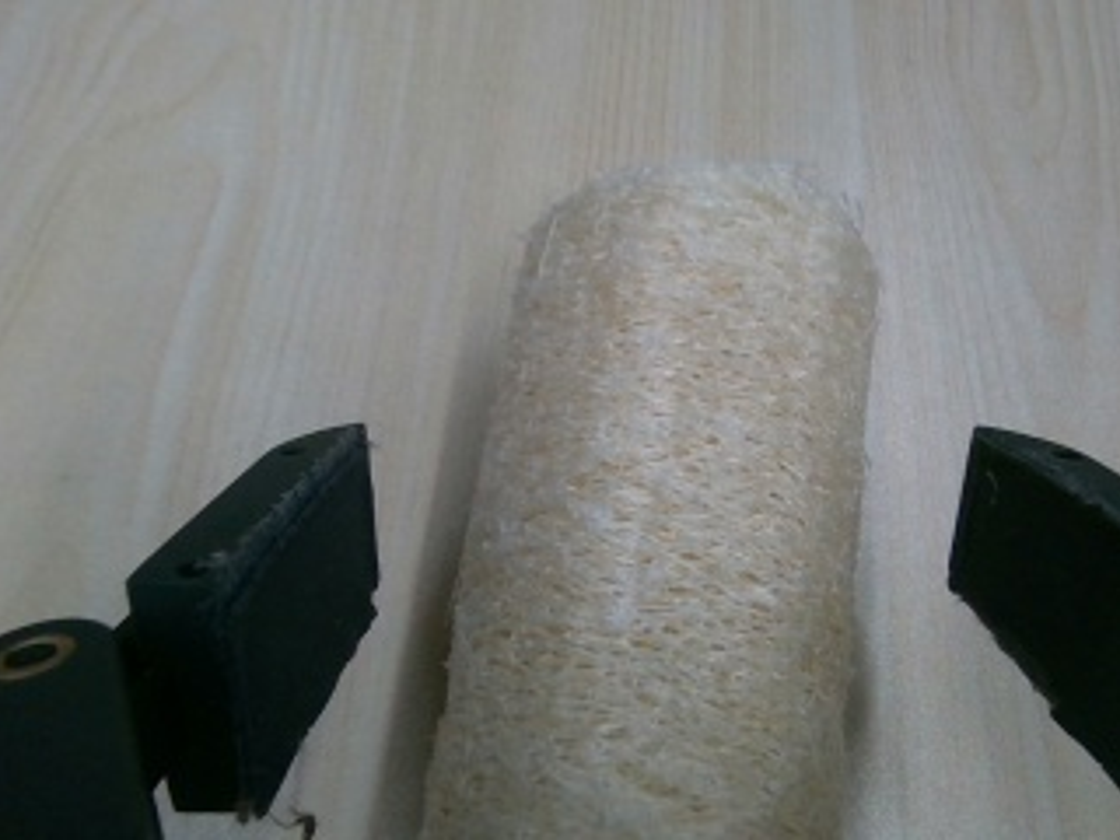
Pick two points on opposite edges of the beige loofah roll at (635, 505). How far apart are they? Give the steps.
Physical span ≈ 4.3 cm
Endpoints: (477, 495), (855, 519)
Span in the image = √((855 − 477)² + (519 − 495)²) = 379 px
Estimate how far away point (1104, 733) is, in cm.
7.4
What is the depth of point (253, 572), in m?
0.066
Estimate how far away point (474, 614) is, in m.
0.083
